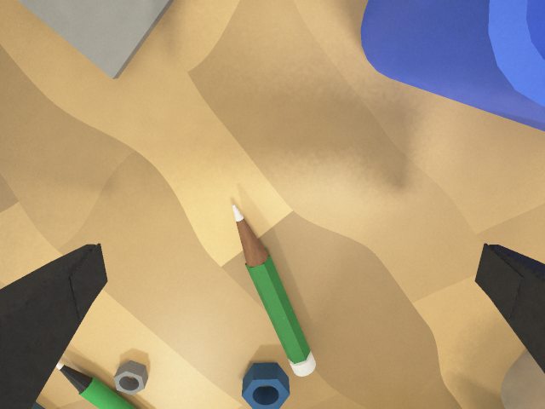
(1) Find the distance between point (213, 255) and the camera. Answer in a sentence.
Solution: I'd estimate 15.5 cm.
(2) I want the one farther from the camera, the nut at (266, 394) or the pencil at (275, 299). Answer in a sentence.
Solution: The nut is more distant.
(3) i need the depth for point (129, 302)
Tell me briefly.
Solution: About 16.3 cm.
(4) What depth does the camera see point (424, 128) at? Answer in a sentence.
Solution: It's about 13.7 cm away.
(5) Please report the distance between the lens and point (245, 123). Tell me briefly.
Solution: Somewhere near 13.5 cm.
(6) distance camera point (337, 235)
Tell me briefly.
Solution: Maybe 15.3 cm.
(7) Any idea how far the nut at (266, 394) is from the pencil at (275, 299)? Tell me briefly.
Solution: Straight line: 5.9 cm.
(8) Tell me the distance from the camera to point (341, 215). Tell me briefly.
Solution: 14.9 cm.
